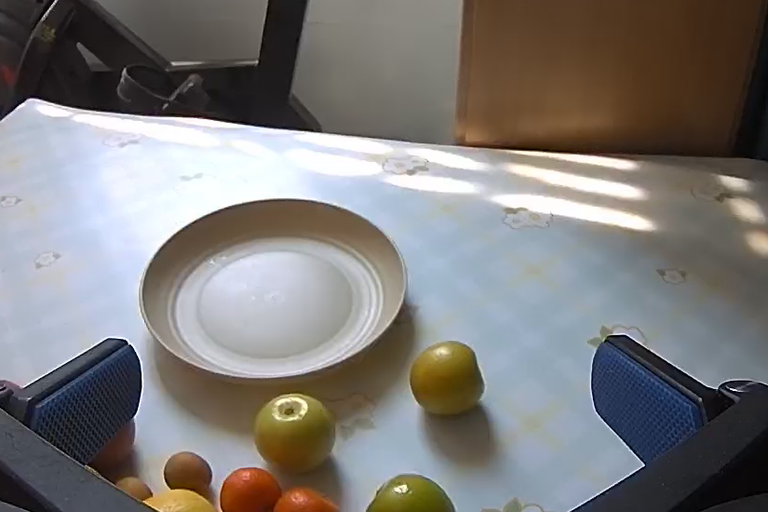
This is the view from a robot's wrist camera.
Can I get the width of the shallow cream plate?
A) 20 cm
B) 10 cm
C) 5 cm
A
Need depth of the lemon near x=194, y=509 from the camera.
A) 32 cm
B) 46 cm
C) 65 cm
A
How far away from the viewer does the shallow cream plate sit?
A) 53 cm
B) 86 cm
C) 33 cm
A
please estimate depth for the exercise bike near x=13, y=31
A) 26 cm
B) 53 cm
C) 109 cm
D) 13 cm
C
